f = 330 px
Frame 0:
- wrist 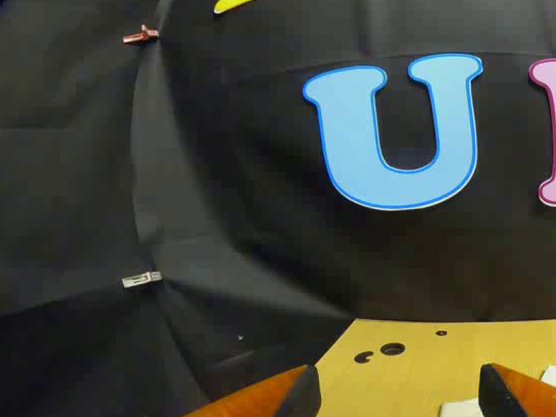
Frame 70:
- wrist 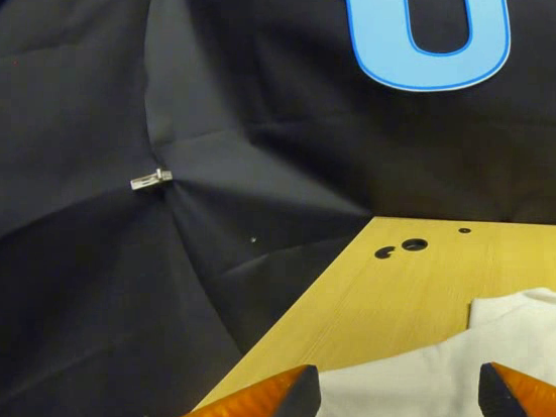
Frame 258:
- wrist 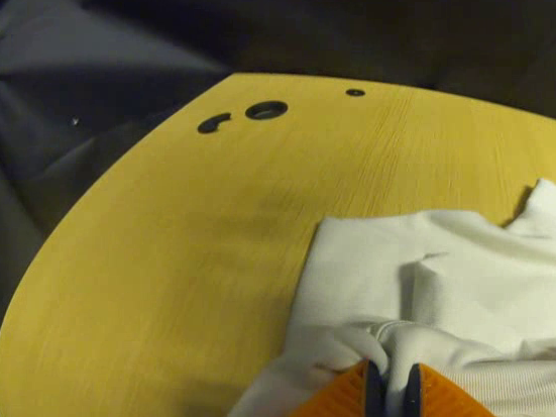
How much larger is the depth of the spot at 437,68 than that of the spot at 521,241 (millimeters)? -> About 165mm
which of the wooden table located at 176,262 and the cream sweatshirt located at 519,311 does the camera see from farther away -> The wooden table
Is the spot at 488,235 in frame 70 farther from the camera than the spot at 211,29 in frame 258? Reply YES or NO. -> YES
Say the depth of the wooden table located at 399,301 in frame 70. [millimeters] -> About 438mm
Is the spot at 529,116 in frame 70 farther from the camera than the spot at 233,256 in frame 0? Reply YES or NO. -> NO
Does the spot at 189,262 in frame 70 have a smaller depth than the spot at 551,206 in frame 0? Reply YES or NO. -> NO
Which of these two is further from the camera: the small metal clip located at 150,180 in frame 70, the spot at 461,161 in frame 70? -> The small metal clip located at 150,180 in frame 70
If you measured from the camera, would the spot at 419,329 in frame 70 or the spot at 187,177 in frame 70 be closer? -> The spot at 419,329 in frame 70
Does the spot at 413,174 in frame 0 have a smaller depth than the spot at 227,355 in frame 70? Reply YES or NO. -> YES
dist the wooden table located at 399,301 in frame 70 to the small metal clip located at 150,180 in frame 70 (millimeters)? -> About 563mm
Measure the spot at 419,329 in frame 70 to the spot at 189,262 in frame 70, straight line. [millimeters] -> About 517mm
